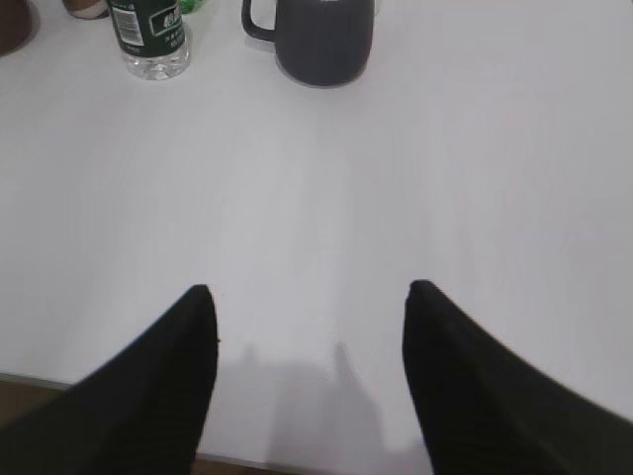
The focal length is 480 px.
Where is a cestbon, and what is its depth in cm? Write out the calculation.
Pixel: (151, 38)
Edge pixels: (118, 44), (184, 27)
Apparent size = √((184 - 118)² + (44 - 27)²) = 68 px
Real size ≈ 5.6 cm
Distance = focal length · real size / apparent size = 480 · 5.6 / 68 = 39.5 cm
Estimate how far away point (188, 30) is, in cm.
48.6
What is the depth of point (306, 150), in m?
0.39
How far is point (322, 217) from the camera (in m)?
0.35
